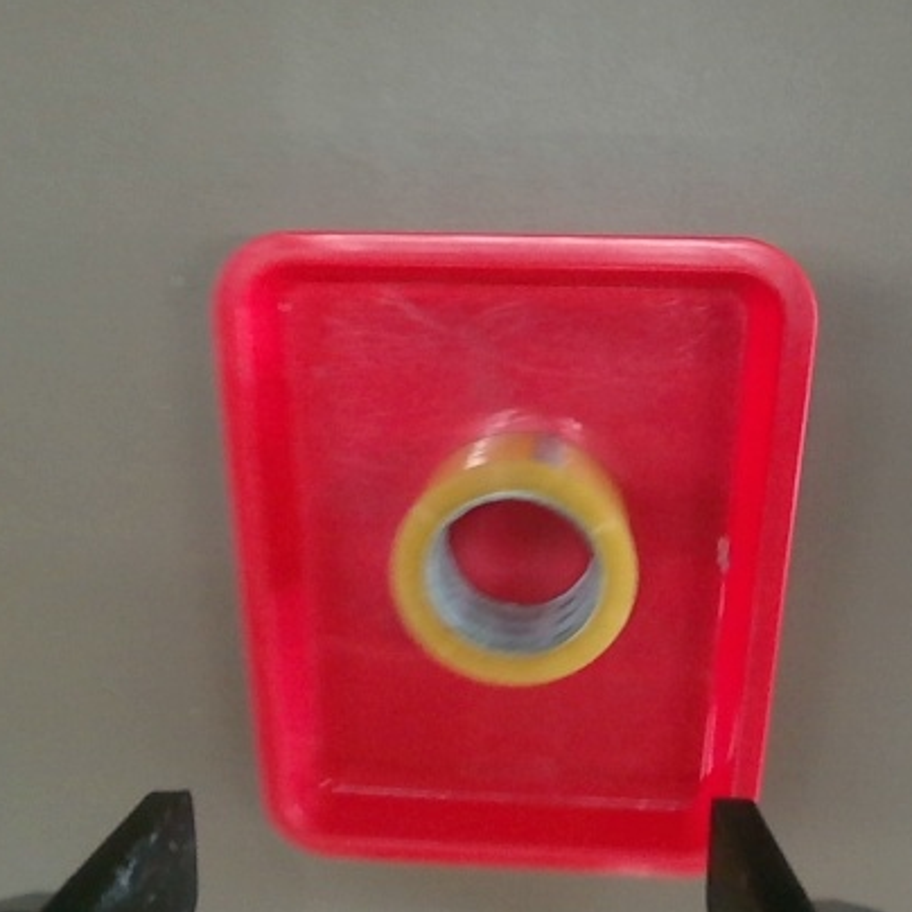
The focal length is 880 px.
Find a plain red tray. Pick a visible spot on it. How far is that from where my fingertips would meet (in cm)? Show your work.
Where the fingertips would meet: at (460, 818), depth ≈ 16.4 cm
Plain red tray: at (380, 351), depth ≈ 41.9 cm
Forward = object depth − fingertip depth = 41.9 − 16.4 = 25.5 cm
Right of the fingertips ≈ -5.5 cm
Down from the fingertips ≈ -13.1 cm
Total distance = √(forward² + right² + down²) = √(25.5² + (-5.5)² + (-13.1)²) = 29.2 cm
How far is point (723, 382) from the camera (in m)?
0.413
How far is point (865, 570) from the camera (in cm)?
44.0
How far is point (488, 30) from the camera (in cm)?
37.1
